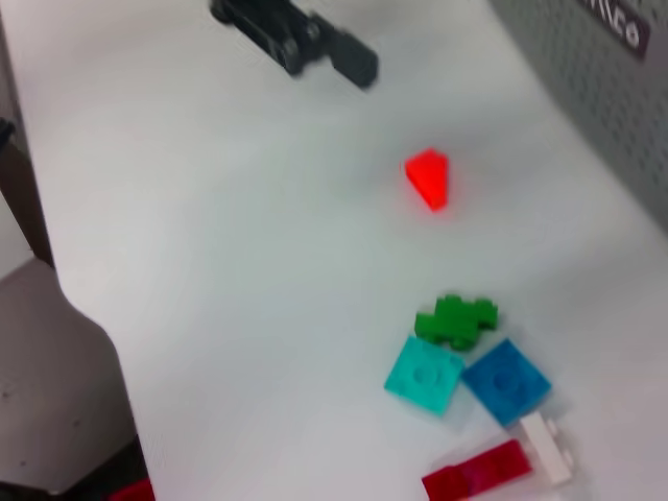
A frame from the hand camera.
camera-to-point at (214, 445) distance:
337 mm
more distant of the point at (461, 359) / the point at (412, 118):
the point at (412, 118)
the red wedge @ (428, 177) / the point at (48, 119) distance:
294 mm
